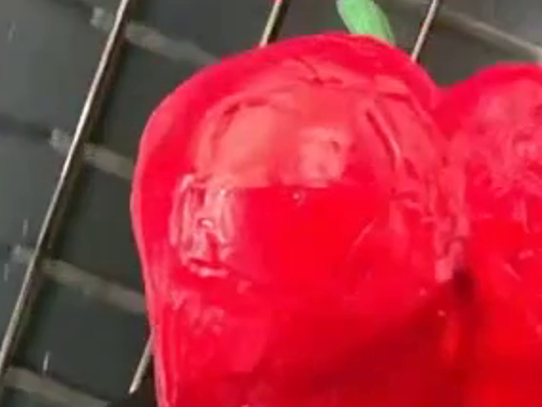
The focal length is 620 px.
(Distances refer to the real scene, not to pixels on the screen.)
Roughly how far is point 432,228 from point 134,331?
91mm

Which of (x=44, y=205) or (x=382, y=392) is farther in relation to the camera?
(x=44, y=205)

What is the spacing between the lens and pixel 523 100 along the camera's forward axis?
63 mm

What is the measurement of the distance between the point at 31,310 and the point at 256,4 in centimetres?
8.0

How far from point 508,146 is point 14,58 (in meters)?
0.11

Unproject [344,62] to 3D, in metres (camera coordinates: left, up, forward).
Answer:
(-0.008, 0.015, 0.066)

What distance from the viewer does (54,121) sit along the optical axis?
0.14 meters

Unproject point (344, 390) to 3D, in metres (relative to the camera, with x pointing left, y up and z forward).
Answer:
(-0.008, -0.019, 0.062)

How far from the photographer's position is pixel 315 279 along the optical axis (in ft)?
0.20

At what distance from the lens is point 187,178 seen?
6.6cm

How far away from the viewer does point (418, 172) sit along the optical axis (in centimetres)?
6.2

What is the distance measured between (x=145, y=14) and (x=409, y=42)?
0.177ft

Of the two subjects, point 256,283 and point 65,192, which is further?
point 65,192

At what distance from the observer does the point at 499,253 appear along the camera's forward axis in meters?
0.06

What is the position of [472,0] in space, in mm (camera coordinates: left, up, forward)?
(-40, 40, 124)

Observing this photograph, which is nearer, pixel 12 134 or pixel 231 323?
pixel 231 323

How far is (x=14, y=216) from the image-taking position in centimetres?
13.9

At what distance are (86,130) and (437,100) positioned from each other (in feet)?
0.29

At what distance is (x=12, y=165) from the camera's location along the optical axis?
0.455 feet

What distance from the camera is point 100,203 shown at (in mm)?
136
